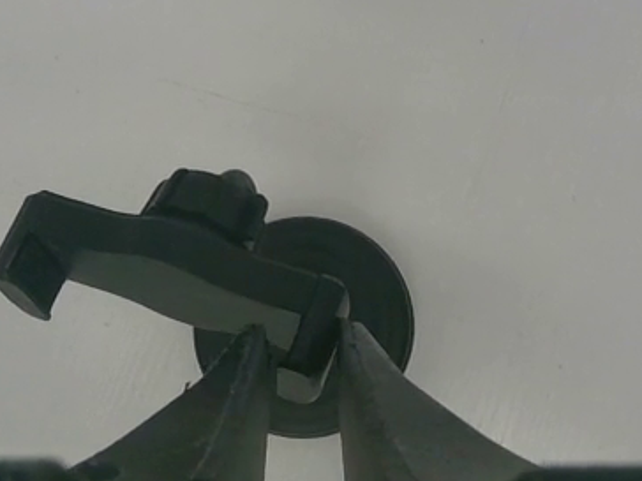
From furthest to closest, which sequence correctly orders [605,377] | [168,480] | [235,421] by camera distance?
[605,377], [235,421], [168,480]

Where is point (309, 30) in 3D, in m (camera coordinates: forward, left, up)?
(0.389, 0.007, 0.118)

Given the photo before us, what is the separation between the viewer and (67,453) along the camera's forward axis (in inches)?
13.77

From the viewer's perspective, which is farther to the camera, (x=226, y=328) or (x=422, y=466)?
(x=226, y=328)

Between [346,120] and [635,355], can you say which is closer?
[635,355]

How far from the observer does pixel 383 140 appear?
37.1 cm

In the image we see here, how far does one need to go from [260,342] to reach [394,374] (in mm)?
31

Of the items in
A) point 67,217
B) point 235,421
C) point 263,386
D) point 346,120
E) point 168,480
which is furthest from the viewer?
point 346,120

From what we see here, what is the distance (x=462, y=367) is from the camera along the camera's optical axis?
0.343m

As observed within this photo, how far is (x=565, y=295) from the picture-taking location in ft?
1.135

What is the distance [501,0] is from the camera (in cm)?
38.3

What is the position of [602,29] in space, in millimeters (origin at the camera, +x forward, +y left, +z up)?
(374, -151, 114)

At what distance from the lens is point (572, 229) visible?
353 mm

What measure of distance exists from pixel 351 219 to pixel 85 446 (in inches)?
7.17

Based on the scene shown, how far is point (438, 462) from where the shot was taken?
2.94 inches

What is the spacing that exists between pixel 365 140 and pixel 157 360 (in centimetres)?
16.1

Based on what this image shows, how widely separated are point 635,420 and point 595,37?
0.200 meters

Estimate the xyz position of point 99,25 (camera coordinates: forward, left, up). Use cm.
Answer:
(40.1, 13.0, 12.6)

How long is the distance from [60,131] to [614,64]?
30.7 centimetres

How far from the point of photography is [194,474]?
71mm

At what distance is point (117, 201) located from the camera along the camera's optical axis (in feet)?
1.237

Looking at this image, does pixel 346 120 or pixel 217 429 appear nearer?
pixel 217 429

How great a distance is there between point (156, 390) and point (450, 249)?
0.169m
